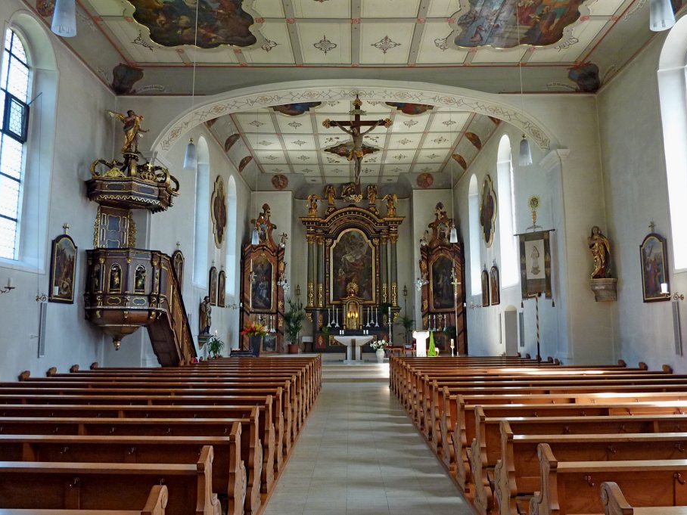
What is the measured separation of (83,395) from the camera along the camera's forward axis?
571cm

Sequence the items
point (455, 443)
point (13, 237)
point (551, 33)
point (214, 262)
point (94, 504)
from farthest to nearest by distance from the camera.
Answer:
point (214, 262) → point (551, 33) → point (13, 237) → point (455, 443) → point (94, 504)

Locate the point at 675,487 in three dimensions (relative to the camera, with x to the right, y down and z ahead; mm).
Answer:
(1743, 1208, 2923)

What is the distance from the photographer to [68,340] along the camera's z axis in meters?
9.36

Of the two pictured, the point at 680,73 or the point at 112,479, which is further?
the point at 680,73

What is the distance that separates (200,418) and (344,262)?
63.5ft

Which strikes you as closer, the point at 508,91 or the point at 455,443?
the point at 455,443

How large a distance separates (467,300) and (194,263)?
34.5 ft

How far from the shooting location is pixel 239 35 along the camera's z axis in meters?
10.7

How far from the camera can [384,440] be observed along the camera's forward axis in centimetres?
726

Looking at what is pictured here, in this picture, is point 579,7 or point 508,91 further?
point 508,91

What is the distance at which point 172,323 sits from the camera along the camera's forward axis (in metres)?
10.5

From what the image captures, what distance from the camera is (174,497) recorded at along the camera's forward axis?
2.87 meters

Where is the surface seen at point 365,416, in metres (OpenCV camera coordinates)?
(0.36, 2.63, 9.17)

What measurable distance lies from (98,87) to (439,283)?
14402 millimetres

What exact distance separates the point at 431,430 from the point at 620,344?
601 centimetres

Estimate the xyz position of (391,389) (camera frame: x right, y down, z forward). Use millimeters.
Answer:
(1081, 2982, 12478)

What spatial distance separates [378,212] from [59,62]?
15.8 meters

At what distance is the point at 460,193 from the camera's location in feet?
70.9

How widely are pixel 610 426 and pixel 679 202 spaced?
665cm

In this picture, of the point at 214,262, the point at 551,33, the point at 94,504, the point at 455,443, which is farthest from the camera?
the point at 214,262

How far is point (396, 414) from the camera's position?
931cm

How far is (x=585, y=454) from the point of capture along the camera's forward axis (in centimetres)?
350
